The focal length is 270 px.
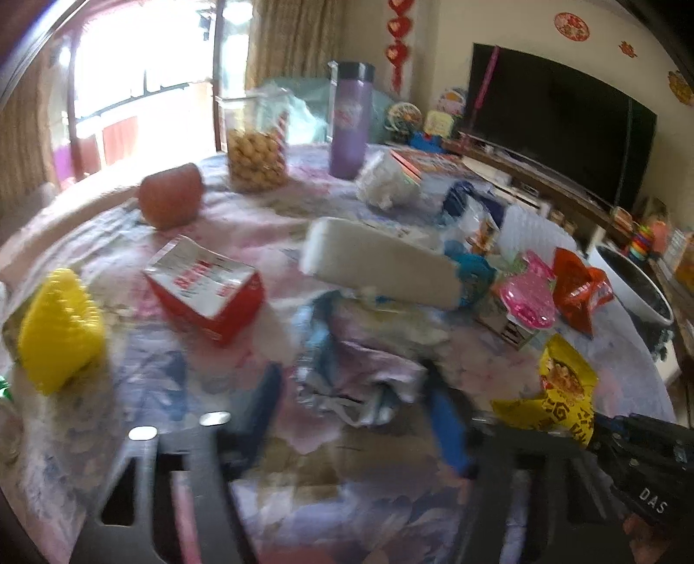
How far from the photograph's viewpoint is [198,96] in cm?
137.1

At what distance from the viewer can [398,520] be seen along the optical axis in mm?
93

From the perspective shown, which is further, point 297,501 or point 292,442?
point 292,442

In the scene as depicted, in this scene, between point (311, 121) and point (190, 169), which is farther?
point (311, 121)

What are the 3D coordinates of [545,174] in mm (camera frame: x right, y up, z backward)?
(1076, 702, -1110)

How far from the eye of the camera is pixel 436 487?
0.10 meters

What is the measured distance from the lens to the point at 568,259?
19.7cm

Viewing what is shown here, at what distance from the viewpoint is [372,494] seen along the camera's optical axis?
103 millimetres

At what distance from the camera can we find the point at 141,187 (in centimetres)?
22.5

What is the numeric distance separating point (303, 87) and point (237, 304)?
1905mm

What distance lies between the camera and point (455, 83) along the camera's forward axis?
4.181 feet

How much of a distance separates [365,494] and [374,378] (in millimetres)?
59

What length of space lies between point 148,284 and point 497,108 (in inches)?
68.57

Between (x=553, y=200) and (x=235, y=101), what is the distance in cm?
153.8

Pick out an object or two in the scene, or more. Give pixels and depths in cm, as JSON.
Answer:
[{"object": "crumpled wrapper", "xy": [356, 369], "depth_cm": 10.6}]

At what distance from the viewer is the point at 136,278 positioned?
19.5 cm

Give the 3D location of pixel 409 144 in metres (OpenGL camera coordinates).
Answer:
(0.375, 1.015, -1.547)

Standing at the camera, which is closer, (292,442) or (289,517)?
(289,517)
